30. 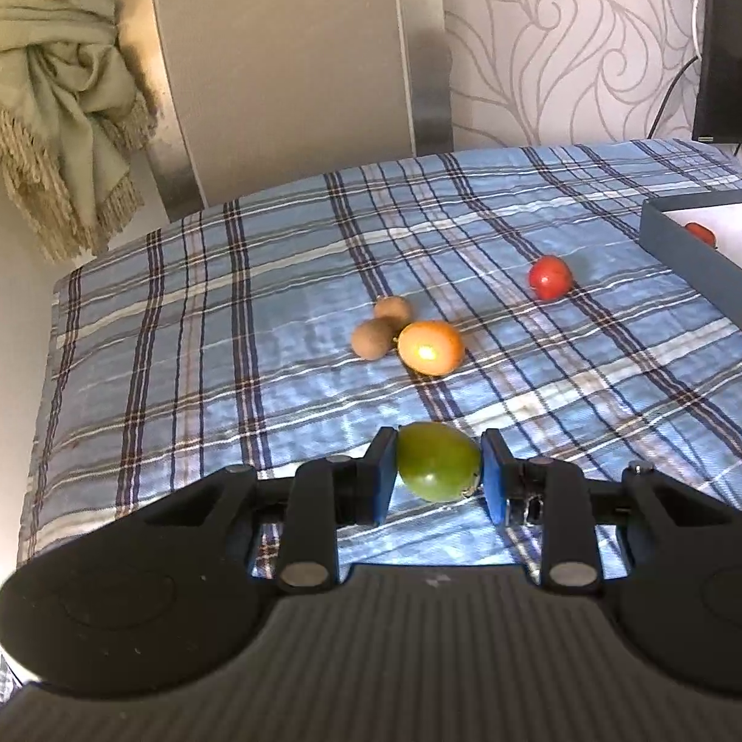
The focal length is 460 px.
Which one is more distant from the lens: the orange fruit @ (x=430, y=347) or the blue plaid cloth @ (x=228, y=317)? the blue plaid cloth
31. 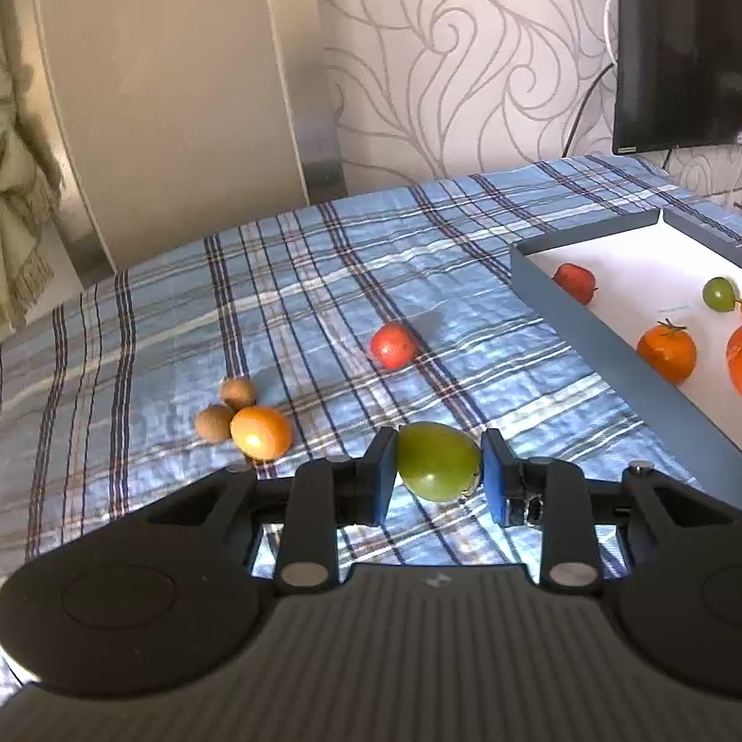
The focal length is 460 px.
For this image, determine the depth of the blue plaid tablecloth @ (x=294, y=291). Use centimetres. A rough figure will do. 39 cm
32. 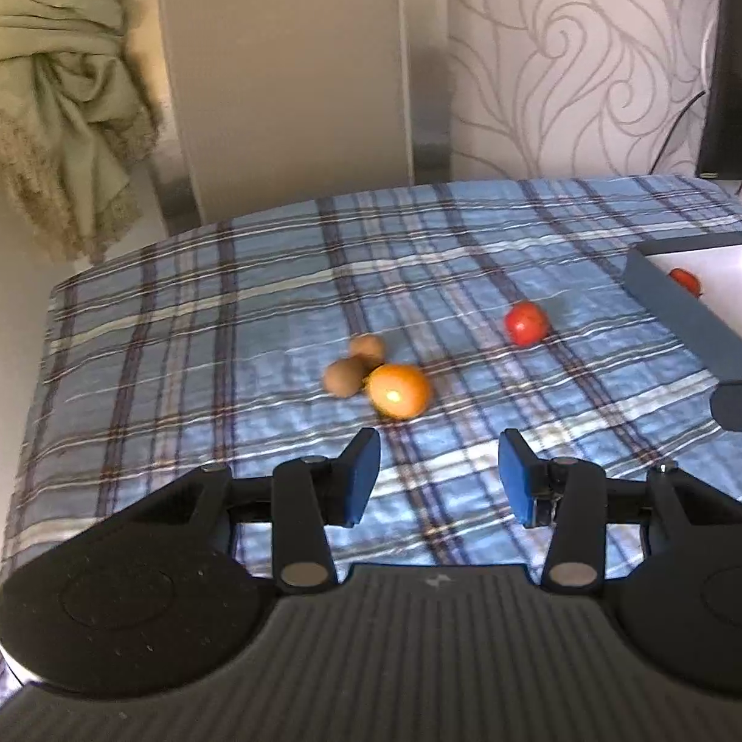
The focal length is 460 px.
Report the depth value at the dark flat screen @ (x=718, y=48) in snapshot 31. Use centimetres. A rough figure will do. 63 cm
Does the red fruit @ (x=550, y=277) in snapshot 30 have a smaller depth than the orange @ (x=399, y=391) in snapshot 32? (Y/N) N
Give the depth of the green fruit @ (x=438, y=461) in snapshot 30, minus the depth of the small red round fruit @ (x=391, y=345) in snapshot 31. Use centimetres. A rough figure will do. -15 cm
